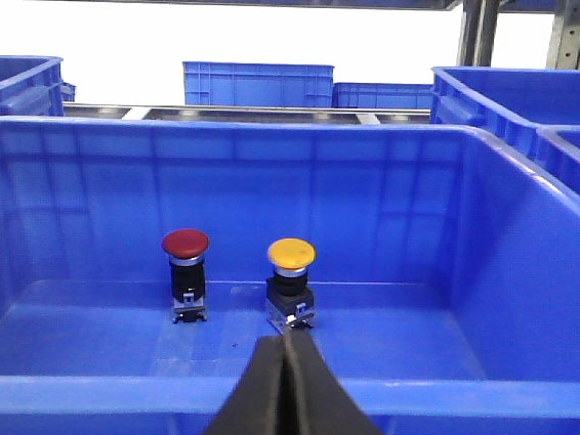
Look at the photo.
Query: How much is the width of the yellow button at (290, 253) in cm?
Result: 3.8 centimeters wide.
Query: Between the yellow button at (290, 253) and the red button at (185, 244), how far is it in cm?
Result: Approximately 8.5 centimeters.
